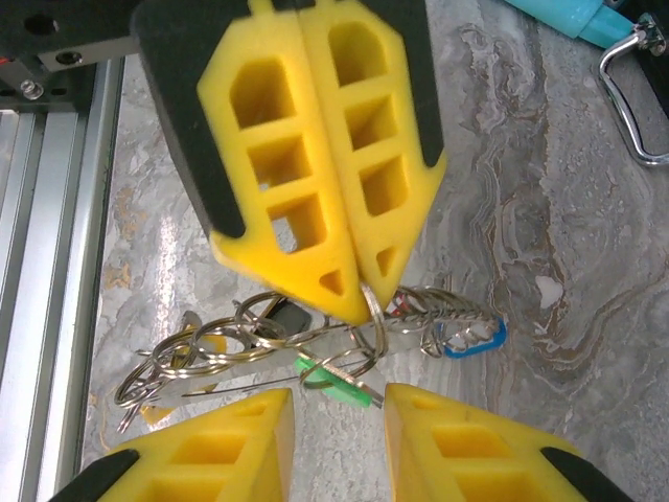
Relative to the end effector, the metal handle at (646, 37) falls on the right.
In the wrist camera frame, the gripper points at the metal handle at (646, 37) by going up.
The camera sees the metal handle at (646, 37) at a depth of 30 centimeters.
